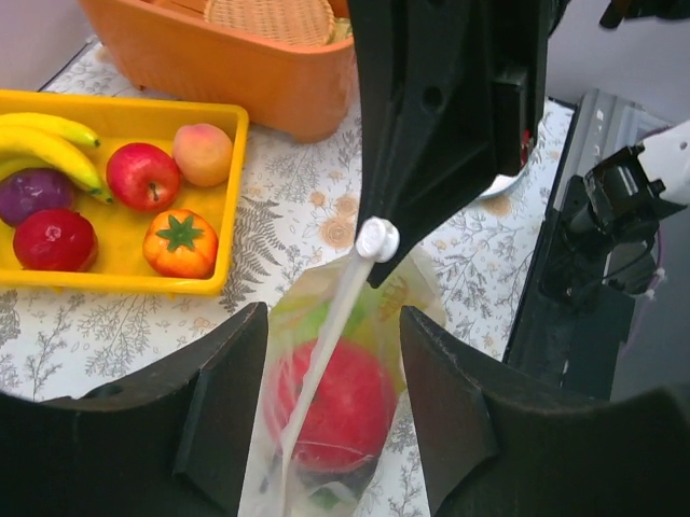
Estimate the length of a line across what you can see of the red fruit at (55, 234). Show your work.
Real span ≈ 6.5 cm
Edge pixels: (55, 209), (55, 270)
Span in pixels = 270 - 209 = 61 px
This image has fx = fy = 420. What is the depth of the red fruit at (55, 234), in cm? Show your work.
Depth = focal length × real span / span in pixels = 420 × 6.5 / 61 = 44.8 cm
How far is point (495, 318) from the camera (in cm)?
49.8
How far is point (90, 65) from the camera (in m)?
0.617
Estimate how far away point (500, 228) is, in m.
0.552
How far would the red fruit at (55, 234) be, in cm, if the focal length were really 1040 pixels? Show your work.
Depth = focal length × real span / span in pixels = 1040 × 6.5 / 61 = 110.8 cm
